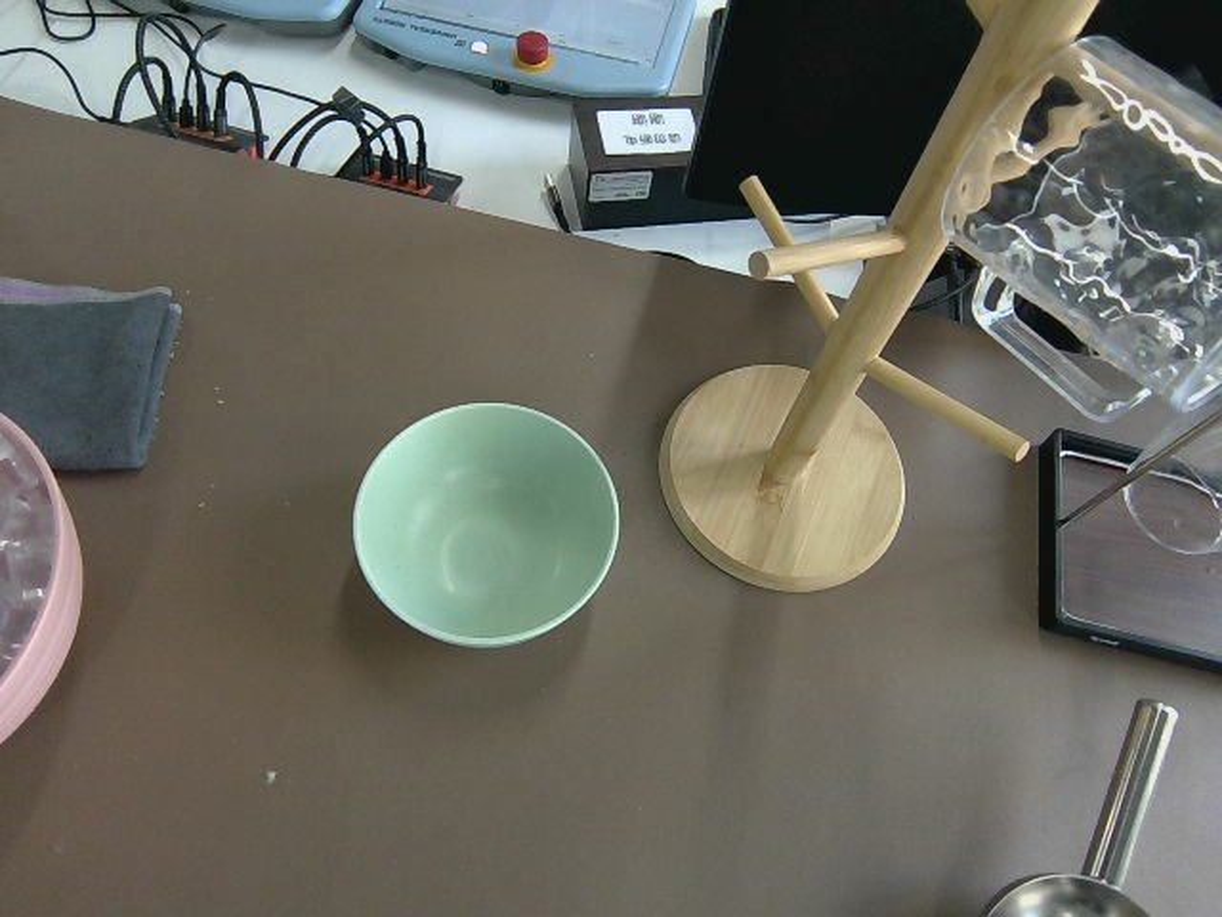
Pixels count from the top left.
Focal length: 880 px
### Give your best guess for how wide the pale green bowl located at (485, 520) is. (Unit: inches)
About 5 in, judging by the image.

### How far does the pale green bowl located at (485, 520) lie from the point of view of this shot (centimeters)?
It's about 50 cm away.

